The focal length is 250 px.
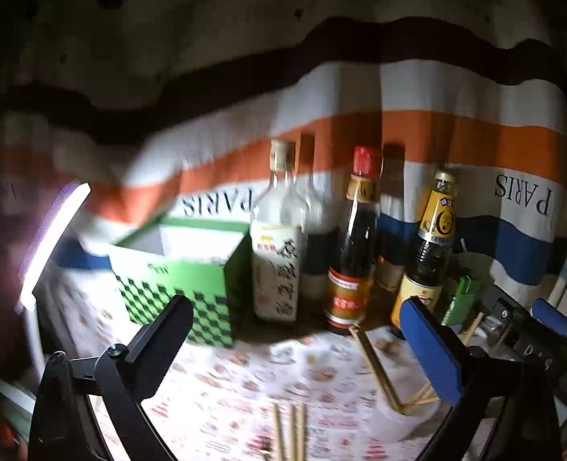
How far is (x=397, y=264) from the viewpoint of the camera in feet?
1.049

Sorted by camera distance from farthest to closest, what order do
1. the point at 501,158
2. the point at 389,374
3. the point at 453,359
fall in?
the point at 389,374, the point at 501,158, the point at 453,359

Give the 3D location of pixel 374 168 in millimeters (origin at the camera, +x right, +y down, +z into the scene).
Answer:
(105, -72, 265)

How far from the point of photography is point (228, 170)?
0.361 meters

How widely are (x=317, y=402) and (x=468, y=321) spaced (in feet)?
0.998

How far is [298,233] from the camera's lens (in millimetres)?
290

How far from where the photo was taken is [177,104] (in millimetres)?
255

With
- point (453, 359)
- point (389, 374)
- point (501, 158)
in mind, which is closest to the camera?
point (453, 359)

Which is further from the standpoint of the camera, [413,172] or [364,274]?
[364,274]

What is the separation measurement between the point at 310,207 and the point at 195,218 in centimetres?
20.3

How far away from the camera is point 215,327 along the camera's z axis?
28.9cm

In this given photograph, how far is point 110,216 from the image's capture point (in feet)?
1.074

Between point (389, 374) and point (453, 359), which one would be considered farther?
point (389, 374)

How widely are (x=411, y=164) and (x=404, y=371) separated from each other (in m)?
0.309

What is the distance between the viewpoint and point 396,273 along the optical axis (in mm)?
326

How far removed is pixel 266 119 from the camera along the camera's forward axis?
326mm

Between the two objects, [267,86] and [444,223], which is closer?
[444,223]

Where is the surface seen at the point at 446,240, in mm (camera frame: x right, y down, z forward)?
(201, 14, 258)

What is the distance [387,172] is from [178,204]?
1.074 feet

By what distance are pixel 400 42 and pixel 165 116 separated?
31.0cm

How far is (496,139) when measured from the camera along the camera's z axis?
0.239m

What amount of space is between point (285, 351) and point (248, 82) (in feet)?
1.216

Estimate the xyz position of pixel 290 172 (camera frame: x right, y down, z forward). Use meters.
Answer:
(0.008, -0.070, 0.292)
